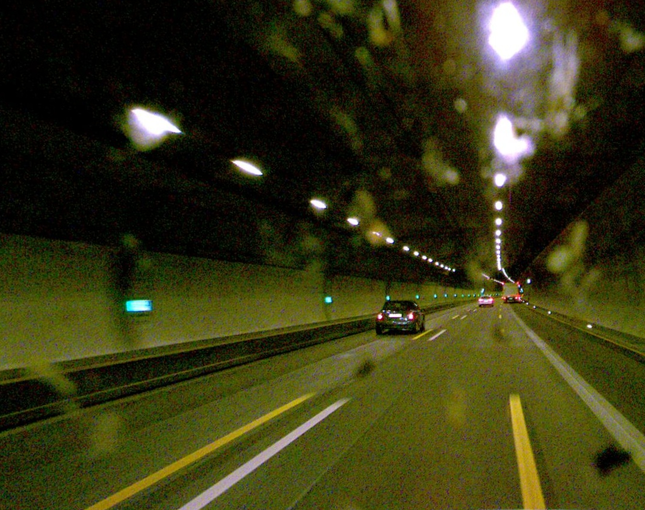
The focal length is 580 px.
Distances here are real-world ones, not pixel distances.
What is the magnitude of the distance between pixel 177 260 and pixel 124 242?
289 centimetres

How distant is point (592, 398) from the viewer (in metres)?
7.46

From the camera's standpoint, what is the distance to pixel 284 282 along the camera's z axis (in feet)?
103

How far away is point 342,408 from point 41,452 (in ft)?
10.5

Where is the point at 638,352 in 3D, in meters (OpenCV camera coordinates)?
(7.73, 2.35, 12.81)

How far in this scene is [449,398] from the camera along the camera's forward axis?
8266 millimetres

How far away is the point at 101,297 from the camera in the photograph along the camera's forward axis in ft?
60.7

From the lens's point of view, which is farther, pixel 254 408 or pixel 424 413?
pixel 254 408

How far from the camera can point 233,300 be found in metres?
26.2

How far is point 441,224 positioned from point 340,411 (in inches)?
942

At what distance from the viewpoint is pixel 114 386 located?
1026 centimetres

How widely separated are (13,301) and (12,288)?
28 cm

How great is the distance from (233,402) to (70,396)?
6.96 ft

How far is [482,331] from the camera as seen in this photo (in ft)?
76.0

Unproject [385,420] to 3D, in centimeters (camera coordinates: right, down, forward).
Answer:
(78, 196, 700)

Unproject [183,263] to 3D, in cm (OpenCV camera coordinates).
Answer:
(-436, 31, 2228)

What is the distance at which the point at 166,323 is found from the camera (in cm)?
2122

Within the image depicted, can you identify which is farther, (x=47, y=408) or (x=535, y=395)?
(x=47, y=408)

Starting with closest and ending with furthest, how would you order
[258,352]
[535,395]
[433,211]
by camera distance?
[535,395] → [258,352] → [433,211]

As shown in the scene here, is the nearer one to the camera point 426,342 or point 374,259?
point 426,342

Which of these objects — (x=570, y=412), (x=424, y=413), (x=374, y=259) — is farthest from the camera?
(x=374, y=259)

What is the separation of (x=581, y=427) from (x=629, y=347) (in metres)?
9.53

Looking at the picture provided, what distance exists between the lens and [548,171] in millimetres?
16214
